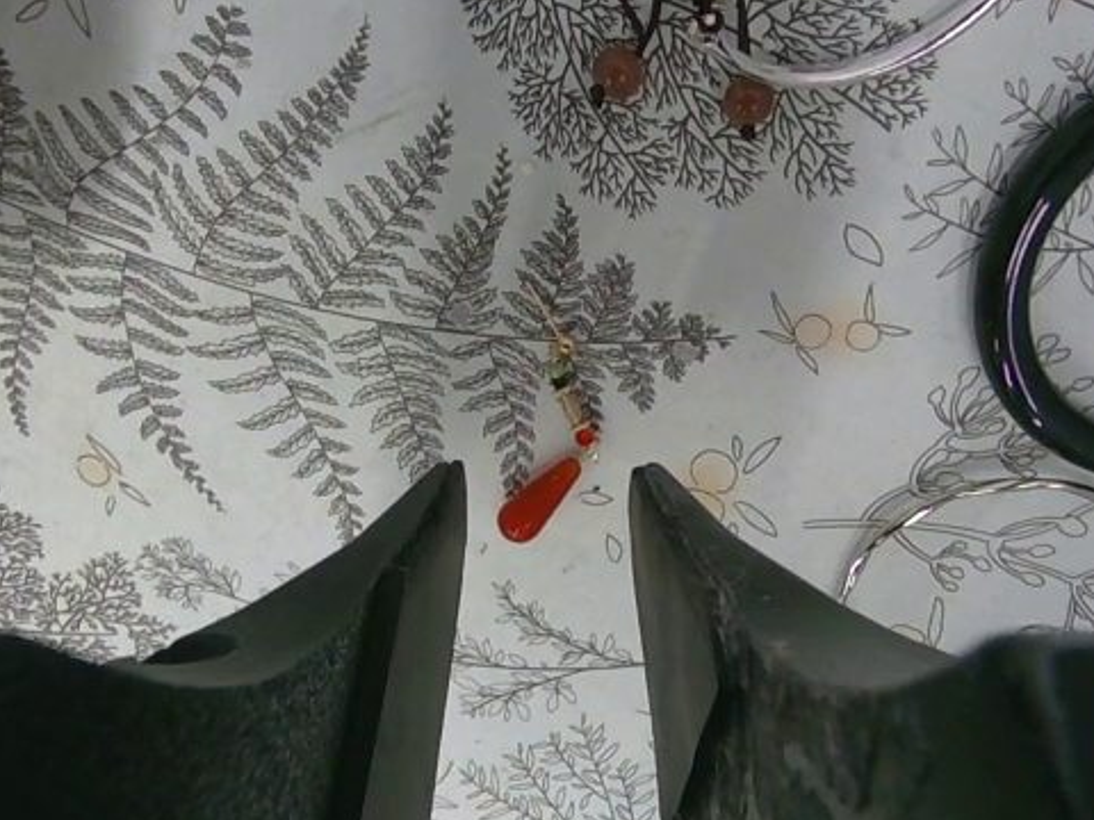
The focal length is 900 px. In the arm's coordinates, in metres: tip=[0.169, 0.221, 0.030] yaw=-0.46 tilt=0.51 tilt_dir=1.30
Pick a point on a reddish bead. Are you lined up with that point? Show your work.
Reddish bead: at (536, 499)
Where the gripper would land: (563, 417)
Gap right in the image ~ -0.005 m
Gap up in the image ~ -0.017 m
Image right, in the arm's axes = (cos(yaw), sin(yaw)) = (cos(-0.46), sin(-0.46)) = (0.896, -0.444)
Image up, in the arm's axes = (-sin(yaw), cos(yaw)) = (0.444, 0.896)
Move = gap right * image right + gap up * image up = -0.005 * (0.896, -0.444) + (-0.017) * (0.444, 0.896) = (-0.012, -0.013) m
New position = tip + move = (0.169, 0.221) + (-0.012, -0.013) = (0.157, 0.208) m
Distance to move = sqrt((-0.012)**2 + (-0.013)**2) = 0.018 m
Lined up (within 0.02 m)? 0.018 < 0.02, so yes
